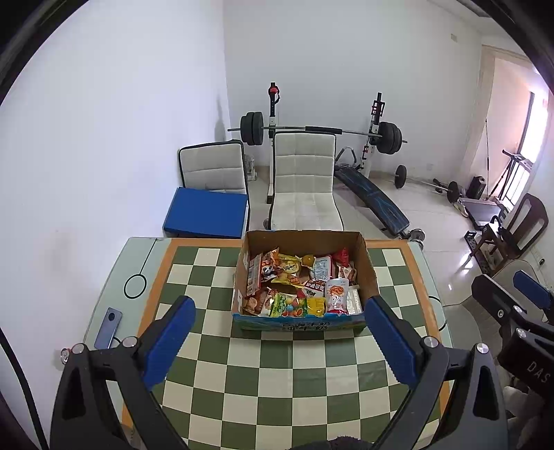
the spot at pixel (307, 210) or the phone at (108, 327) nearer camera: the phone at (108, 327)
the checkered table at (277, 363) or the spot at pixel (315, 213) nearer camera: the checkered table at (277, 363)
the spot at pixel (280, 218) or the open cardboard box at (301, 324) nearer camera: the open cardboard box at (301, 324)
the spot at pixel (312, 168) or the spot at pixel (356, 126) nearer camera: the spot at pixel (312, 168)
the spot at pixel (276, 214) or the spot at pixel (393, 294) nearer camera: the spot at pixel (393, 294)
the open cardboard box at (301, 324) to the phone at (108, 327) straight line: 1.9 feet
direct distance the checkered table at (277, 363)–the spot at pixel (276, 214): 3.0 feet
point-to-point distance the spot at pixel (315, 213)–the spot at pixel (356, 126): 4.3 feet
